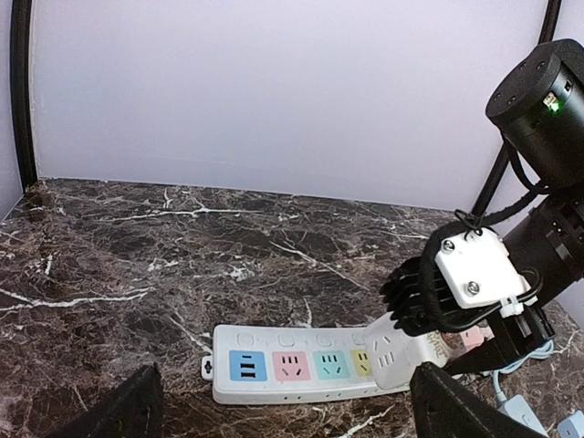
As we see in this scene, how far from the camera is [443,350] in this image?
0.192 meters

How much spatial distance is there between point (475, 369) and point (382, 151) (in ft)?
1.907

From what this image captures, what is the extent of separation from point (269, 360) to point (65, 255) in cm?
31.2

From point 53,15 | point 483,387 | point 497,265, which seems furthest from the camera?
point 53,15

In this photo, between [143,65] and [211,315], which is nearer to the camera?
[211,315]

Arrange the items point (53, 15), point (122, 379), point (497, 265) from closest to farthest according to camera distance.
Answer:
1. point (497, 265)
2. point (122, 379)
3. point (53, 15)

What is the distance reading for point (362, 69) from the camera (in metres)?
0.562

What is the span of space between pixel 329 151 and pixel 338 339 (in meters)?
0.430

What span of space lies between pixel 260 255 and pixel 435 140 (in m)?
0.527

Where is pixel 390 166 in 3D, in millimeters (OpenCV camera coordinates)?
(248, -126, 700)

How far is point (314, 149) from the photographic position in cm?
63.7

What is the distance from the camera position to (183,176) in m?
0.605

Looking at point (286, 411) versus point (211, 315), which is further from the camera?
point (211, 315)

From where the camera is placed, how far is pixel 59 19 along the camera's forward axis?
37.8cm

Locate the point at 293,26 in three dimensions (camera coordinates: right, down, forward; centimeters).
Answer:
(1.6, -35.0, 49.1)

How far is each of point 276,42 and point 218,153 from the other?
0.241 meters

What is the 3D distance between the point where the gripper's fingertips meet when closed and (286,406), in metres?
0.217

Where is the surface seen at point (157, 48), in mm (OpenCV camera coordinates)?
(-223, -301, 463)

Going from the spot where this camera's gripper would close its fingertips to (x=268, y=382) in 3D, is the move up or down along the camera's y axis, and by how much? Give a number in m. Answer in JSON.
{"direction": "down", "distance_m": 0.093}

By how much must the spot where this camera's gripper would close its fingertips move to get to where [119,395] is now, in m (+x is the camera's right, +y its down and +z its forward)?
(-0.047, -0.007, -0.025)

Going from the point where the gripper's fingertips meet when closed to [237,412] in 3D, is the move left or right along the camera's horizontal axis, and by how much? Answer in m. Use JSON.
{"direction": "left", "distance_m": 0.046}

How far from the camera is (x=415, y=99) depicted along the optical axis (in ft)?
2.032

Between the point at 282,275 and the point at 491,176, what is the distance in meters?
0.755

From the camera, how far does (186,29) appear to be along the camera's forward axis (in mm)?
456

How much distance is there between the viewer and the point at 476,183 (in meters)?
0.803

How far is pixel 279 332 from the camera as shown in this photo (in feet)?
1.022

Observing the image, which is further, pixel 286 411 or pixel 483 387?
pixel 483 387
